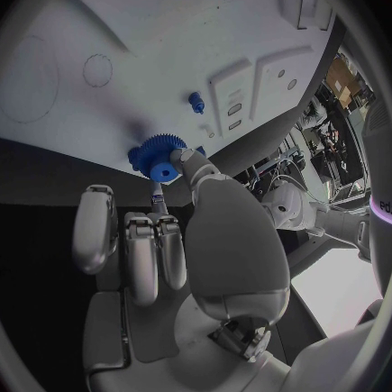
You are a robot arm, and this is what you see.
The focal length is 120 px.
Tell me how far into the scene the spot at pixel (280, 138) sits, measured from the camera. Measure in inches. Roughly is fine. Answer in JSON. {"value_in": 16}
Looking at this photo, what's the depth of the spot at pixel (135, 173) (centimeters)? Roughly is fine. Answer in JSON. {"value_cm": 19}
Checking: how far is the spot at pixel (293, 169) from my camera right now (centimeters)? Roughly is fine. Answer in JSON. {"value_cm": 131}
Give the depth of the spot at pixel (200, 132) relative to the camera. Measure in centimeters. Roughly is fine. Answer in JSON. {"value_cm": 19}
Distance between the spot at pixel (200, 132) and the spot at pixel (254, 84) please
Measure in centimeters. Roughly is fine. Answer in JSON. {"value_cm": 10}
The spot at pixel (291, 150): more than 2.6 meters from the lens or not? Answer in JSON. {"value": false}
